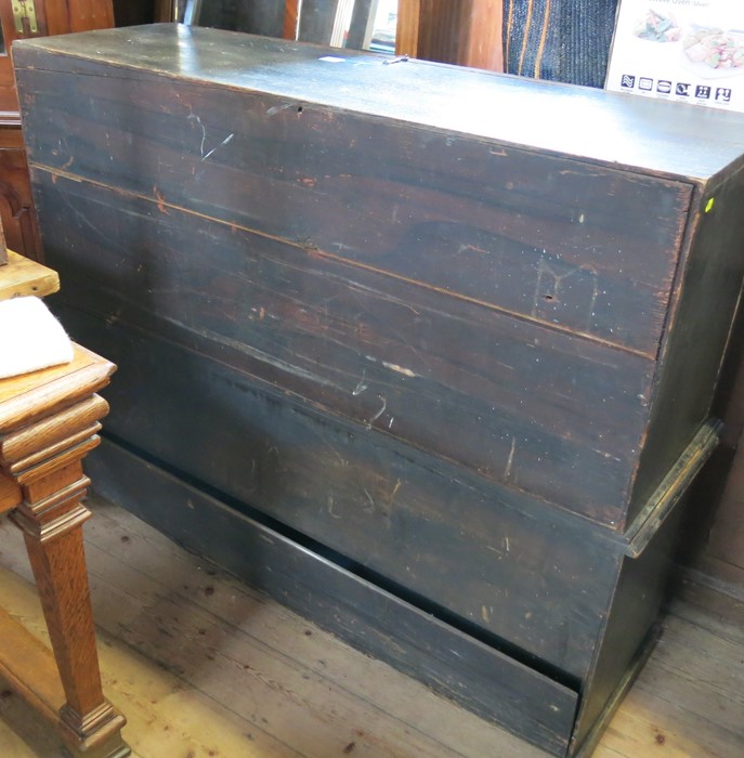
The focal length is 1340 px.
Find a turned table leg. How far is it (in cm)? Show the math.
Pixel: (69, 609)
Edges: (48, 476), (95, 756)
Size in the image = √((95 - 48)² + (756 - 476)²) = 284 px
True size ≈ 48.0 cm
Distance from the camera = focal length · true size / size in the image = 1340 · 48.0 / 284 = 226.5 cm
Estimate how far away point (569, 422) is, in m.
2.128
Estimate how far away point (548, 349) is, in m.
2.091
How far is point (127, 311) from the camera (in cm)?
270.1
